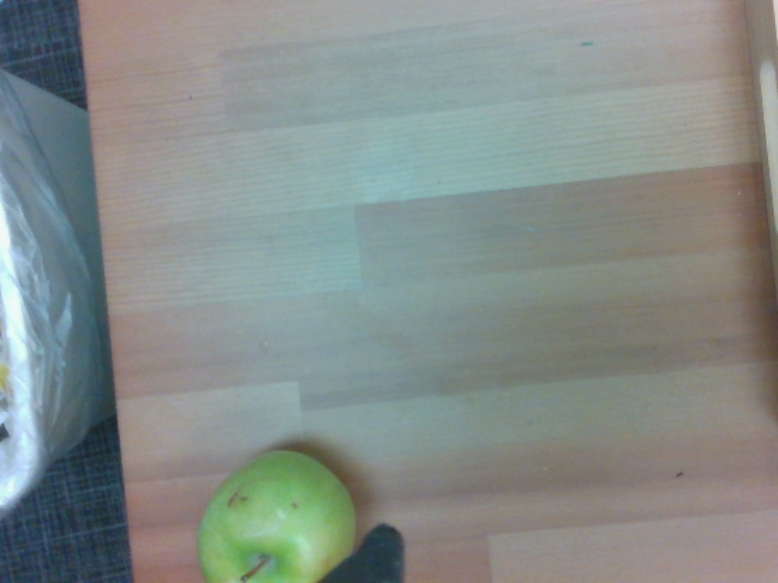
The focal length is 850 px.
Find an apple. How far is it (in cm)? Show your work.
Position in the image: (277, 523)
Opposite edges: (204, 516), (355, 516)
Size in the image = 355 - 204 = 151 px
Actual size: about 6.9 cm
Depth = focal length * actual size / size in the image = 850 * 6.9 / 151 = 38.8 cm
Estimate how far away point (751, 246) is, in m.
0.43
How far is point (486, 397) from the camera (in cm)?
43.4
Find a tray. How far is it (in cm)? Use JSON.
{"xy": [777, 174], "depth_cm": 42.0}
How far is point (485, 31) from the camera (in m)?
0.44
